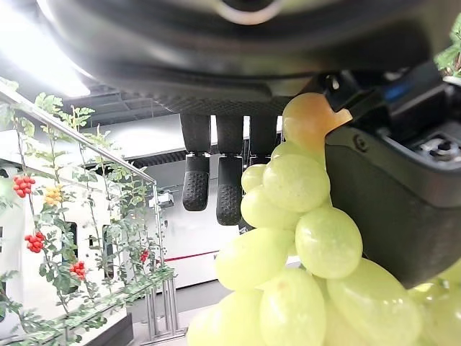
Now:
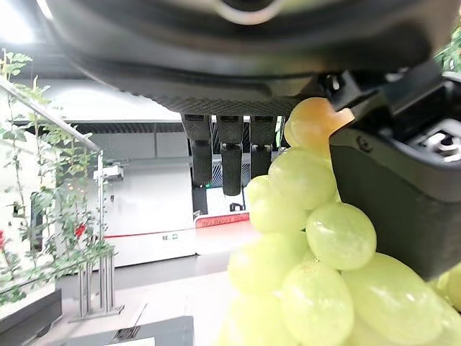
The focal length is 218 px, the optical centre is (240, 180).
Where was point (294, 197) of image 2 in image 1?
moved
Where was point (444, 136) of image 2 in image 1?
moved
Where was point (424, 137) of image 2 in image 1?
moved
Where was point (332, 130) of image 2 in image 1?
moved
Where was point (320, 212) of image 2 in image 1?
moved
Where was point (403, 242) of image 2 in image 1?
on the gripper
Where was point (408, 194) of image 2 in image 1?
on the gripper
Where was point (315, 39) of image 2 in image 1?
on the gripper
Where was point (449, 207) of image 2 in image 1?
on the gripper
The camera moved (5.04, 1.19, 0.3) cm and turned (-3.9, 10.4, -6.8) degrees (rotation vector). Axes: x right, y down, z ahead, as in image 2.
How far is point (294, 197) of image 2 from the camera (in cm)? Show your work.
Same point in image 1: it moved, so can't triangulate
Estimated depth ≈ 7.8 cm
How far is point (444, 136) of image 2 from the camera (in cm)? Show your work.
Same point in image 1: it moved, so can't triangulate
Estimated depth ≈ 5.5 cm
